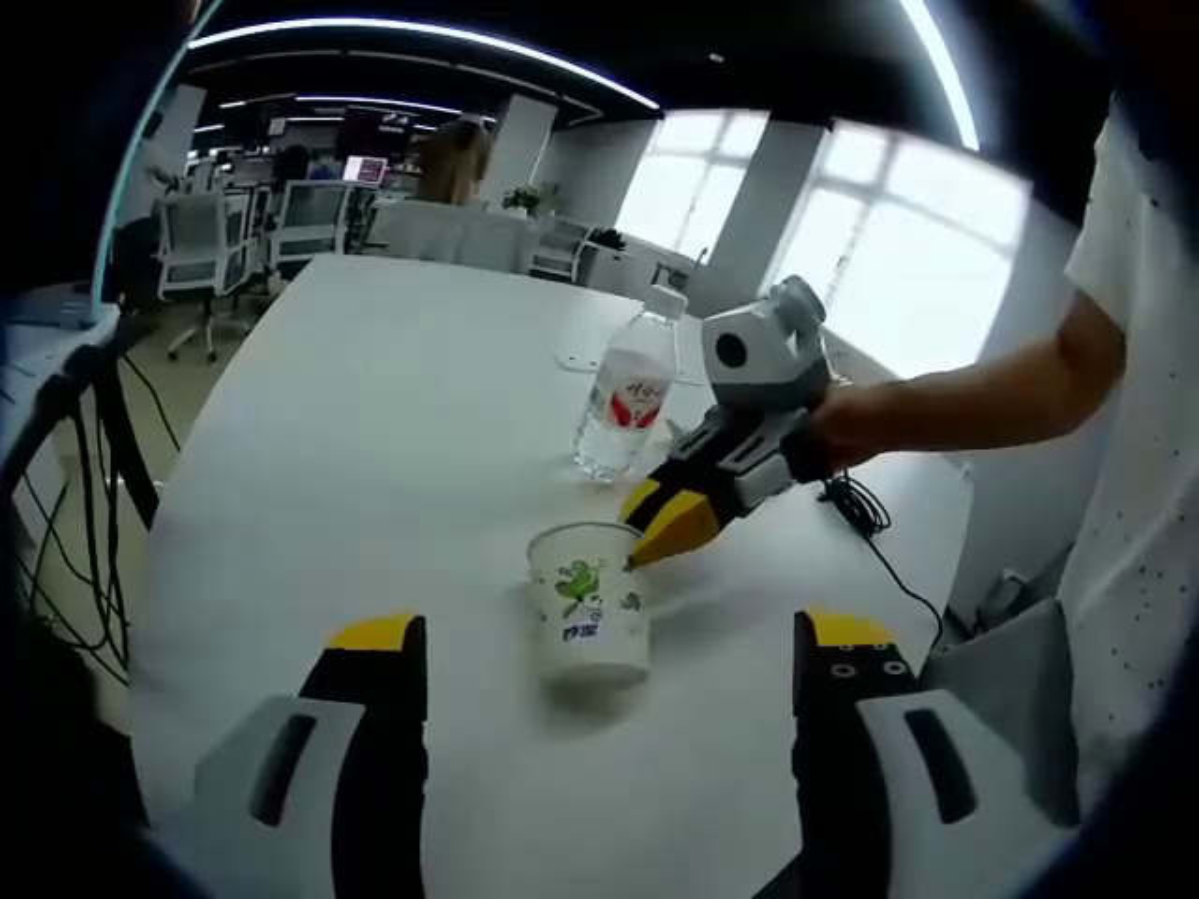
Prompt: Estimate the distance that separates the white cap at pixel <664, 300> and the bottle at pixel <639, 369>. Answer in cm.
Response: 5.7

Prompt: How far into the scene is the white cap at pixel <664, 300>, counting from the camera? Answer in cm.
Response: 28.2

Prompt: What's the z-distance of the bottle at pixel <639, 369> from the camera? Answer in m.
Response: 0.299

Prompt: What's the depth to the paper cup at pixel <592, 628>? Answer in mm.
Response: 172

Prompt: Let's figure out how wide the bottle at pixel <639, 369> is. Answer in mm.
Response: 57

